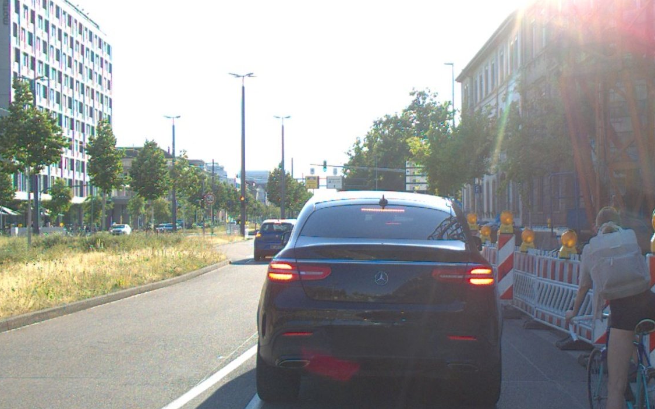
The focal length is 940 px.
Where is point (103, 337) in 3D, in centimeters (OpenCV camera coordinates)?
(-278, 158, 1199)

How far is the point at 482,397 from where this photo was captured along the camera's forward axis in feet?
25.1

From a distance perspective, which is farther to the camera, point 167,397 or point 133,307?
point 133,307

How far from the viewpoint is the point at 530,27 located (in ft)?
161

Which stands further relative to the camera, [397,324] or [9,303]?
[9,303]

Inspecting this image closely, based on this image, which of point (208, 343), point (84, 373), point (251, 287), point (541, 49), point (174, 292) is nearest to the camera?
point (84, 373)

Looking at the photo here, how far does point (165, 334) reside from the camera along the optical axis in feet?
40.1

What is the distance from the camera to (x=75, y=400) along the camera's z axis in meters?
7.99

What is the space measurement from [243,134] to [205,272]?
49675mm

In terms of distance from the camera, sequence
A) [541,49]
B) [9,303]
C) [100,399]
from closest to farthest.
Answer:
[100,399], [9,303], [541,49]

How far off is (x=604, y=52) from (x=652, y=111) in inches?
70.8

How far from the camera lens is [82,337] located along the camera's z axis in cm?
1196

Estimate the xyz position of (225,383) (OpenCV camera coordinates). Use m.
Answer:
(-0.94, 1.57, 8.76)

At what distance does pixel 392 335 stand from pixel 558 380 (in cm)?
282

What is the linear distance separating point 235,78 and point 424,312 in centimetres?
6971

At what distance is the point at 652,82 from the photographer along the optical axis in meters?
14.8

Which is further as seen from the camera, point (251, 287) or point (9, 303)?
point (251, 287)

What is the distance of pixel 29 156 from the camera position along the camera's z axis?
31432 mm

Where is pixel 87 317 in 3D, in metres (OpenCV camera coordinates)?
(-3.52, 1.60, 14.15)

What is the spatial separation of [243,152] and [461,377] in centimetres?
6705

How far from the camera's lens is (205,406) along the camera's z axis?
25.4 feet

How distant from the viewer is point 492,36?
185 feet

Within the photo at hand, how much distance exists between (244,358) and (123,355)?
1330mm
